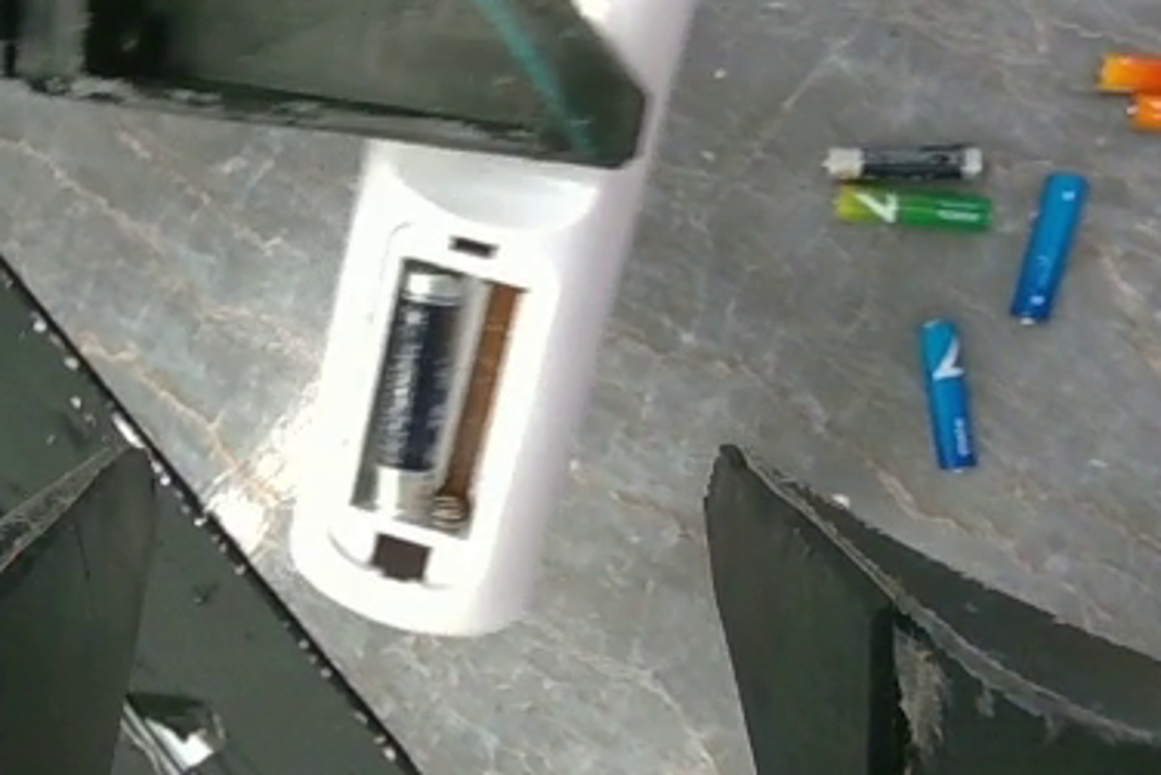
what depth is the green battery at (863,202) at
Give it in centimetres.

35.1 cm

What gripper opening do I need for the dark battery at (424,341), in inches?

0.5 in

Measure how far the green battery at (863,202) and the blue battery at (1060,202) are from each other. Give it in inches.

2.1 in

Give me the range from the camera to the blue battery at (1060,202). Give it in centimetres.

33.8 cm

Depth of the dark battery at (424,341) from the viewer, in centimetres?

19.4 cm

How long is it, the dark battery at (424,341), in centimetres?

4.2 cm

